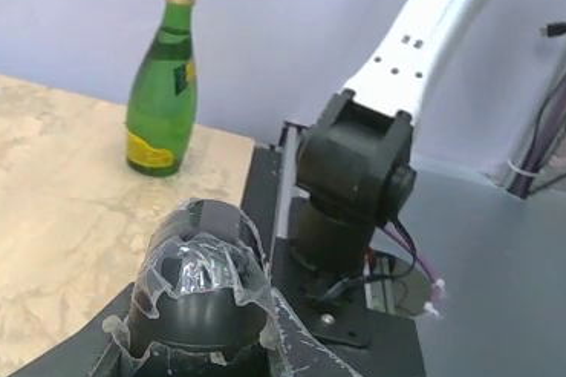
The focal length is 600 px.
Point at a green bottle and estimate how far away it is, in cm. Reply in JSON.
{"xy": [159, 120], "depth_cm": 57.6}
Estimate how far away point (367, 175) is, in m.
0.427
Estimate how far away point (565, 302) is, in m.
0.563
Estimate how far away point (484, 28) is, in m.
0.683
